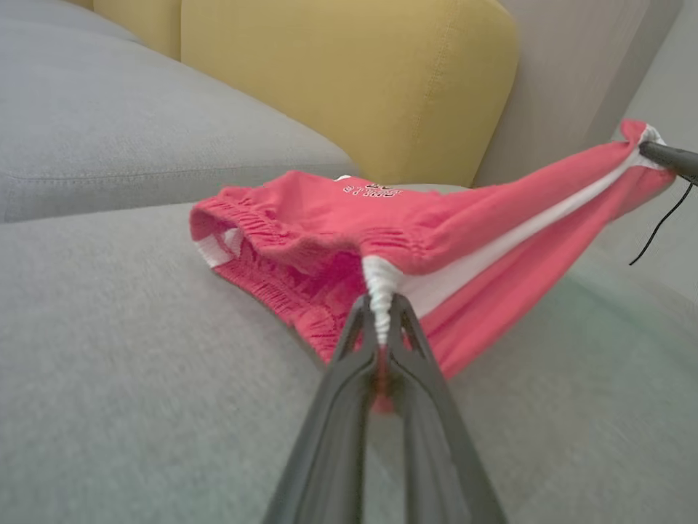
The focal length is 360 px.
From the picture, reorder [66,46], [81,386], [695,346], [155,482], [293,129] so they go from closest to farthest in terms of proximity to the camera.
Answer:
[155,482]
[81,386]
[695,346]
[293,129]
[66,46]

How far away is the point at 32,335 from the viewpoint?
157 mm

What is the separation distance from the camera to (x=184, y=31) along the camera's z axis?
1.296m

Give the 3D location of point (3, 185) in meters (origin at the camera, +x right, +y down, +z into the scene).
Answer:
(-0.348, -0.077, 0.373)

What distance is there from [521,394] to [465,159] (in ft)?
2.292

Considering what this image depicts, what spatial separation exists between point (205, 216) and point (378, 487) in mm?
163

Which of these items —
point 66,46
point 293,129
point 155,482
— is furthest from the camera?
point 66,46

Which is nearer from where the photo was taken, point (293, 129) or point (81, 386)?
point (81, 386)

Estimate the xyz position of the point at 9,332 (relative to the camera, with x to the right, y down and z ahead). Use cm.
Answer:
(-14.5, 3.0, 15.7)

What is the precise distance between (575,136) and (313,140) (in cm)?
54.8

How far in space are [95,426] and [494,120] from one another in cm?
86.0

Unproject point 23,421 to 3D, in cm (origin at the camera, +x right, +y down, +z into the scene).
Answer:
(-11.4, 5.6, 12.5)

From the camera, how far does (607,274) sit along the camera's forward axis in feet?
1.258

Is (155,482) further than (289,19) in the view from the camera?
No

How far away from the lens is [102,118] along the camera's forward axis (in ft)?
1.572

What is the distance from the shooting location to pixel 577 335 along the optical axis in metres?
0.253

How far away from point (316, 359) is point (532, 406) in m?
0.120

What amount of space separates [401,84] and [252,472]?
685 millimetres

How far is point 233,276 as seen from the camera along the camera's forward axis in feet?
0.700

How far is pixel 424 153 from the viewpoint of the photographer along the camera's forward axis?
2.317 ft

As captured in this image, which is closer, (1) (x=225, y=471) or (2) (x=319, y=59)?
(1) (x=225, y=471)

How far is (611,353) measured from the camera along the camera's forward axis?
24.7 cm

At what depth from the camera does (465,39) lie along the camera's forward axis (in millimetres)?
616
